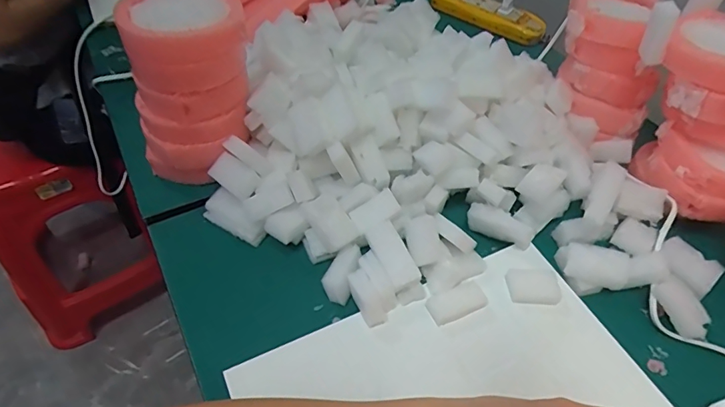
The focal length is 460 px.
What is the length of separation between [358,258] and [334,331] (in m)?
0.066

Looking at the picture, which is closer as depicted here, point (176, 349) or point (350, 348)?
point (350, 348)

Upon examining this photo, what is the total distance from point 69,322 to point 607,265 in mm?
1131

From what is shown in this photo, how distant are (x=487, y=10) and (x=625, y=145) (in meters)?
0.312

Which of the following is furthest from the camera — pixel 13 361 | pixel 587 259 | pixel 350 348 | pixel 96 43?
pixel 13 361

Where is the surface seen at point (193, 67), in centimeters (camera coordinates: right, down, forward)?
(-13.9, -11.2, 38.0)

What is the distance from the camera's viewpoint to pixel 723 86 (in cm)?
40.0

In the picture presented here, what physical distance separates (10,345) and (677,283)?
1.376 metres

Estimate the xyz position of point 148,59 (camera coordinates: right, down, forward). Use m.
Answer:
(-0.167, -0.113, 0.360)

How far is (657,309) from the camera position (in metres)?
0.402

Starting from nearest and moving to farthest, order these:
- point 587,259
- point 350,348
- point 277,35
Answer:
point 350,348, point 587,259, point 277,35

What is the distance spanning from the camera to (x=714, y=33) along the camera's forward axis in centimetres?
43.7

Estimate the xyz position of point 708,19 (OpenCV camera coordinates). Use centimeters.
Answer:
(32.8, -17.4, 43.6)

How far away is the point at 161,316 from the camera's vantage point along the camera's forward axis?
1195 mm

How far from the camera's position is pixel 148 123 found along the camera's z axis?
1.437 feet

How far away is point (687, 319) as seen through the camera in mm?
395

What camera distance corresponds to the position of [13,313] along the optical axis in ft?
3.887

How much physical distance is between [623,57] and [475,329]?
12.86 inches

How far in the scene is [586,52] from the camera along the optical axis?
495 millimetres

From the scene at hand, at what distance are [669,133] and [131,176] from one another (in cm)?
71.7

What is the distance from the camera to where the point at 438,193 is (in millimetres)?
432

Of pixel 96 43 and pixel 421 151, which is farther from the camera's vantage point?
pixel 96 43

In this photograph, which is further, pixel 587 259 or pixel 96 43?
pixel 96 43
